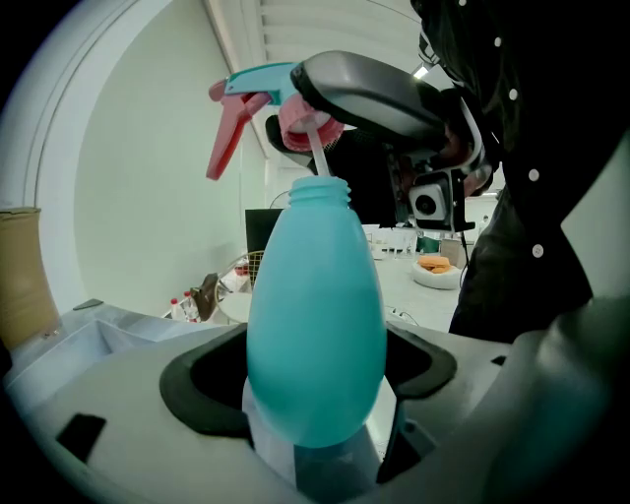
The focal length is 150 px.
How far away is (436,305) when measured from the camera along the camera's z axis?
1.684m

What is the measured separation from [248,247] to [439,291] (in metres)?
2.846

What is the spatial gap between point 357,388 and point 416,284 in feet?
9.630

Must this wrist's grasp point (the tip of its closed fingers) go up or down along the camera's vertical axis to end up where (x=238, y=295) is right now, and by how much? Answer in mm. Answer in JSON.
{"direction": "down", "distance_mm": 246}

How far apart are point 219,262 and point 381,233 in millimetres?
4530

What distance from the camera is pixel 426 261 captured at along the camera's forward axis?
7.644 feet

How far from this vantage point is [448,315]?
4.759 ft

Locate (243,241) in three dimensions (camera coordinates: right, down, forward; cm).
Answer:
(-101.4, -14.9, 196.7)

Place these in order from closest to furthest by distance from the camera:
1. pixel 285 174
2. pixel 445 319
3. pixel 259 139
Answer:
1. pixel 445 319
2. pixel 259 139
3. pixel 285 174

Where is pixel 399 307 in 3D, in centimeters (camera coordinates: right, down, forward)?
(108.0, 72.0, 171.6)

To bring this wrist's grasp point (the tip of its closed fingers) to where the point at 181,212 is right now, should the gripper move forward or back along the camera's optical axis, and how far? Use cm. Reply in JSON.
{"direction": "forward", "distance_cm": 61.2}

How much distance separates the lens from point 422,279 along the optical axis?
88.33 inches

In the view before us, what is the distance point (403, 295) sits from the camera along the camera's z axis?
1994 mm

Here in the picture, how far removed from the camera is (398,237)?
14.801 ft

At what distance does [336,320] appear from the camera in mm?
62

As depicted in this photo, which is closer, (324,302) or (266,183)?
(324,302)

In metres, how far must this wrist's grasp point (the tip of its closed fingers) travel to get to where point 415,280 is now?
2.928

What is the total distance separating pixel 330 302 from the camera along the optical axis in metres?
0.064

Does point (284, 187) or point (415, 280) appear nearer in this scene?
point (415, 280)

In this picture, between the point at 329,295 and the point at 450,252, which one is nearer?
the point at 329,295

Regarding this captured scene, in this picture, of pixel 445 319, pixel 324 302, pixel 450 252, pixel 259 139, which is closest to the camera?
pixel 324 302

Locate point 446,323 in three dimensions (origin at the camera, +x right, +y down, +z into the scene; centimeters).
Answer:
(155.6, 85.0, 133.1)

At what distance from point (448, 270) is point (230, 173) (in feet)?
11.626

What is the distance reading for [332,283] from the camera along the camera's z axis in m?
0.066

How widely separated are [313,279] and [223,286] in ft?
4.069

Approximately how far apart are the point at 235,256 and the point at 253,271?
699mm

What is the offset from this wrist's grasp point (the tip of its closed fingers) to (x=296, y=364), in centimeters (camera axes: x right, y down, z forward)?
(-1.7, -0.1, -5.0)
